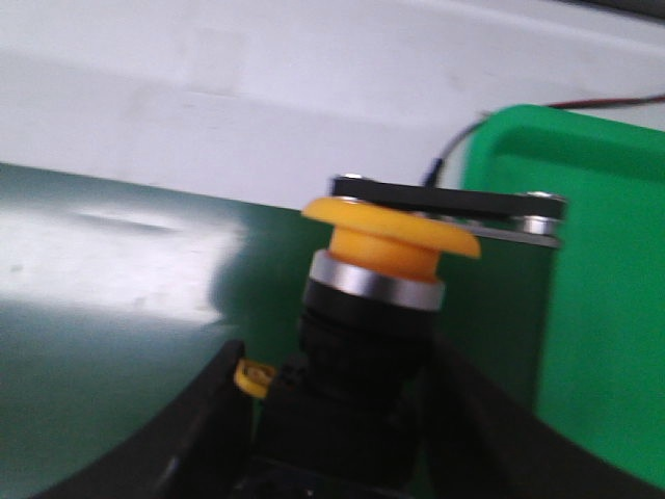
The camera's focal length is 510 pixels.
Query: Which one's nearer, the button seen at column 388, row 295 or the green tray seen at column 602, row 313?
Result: button
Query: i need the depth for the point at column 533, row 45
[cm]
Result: 34.5
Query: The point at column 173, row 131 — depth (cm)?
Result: 30.0
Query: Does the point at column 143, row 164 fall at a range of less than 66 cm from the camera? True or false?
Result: True
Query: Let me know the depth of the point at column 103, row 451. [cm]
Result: 21.6
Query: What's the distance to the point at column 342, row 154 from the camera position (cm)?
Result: 31.5
